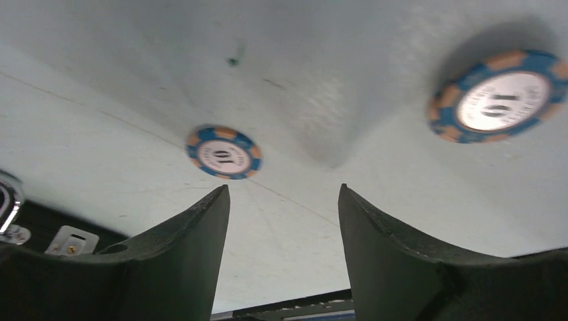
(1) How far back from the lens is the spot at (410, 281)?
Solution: I'd say 6.5 centimeters.
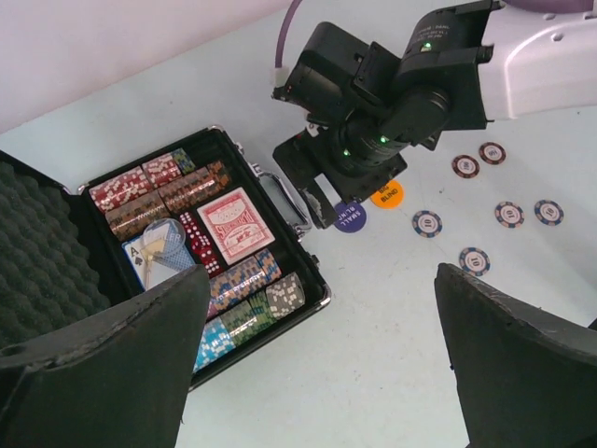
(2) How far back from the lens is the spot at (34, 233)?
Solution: I'd say 41.8 centimeters.
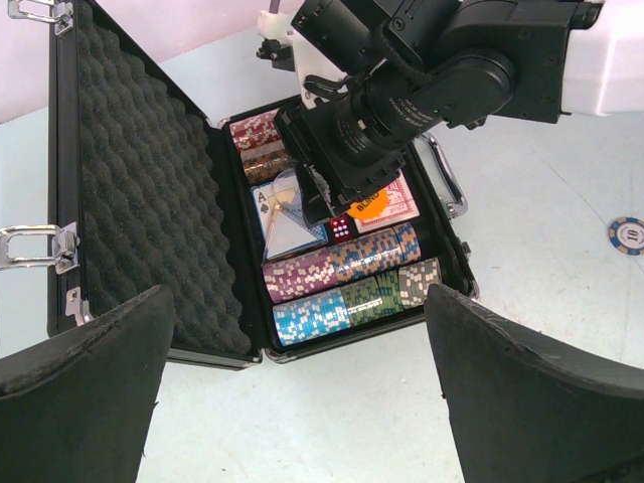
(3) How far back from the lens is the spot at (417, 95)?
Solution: I'd say 26.0 centimeters.
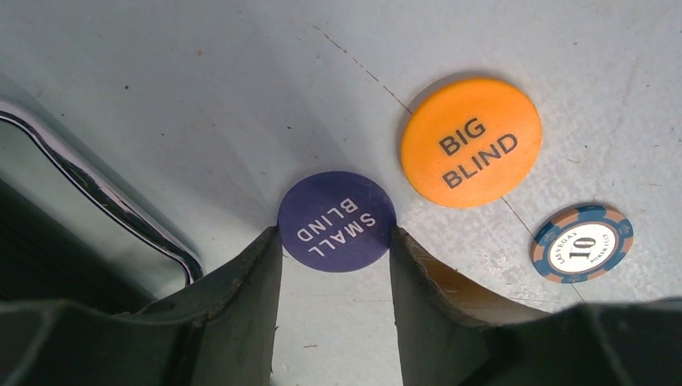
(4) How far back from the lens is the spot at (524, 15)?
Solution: I'd say 11.0 centimeters.
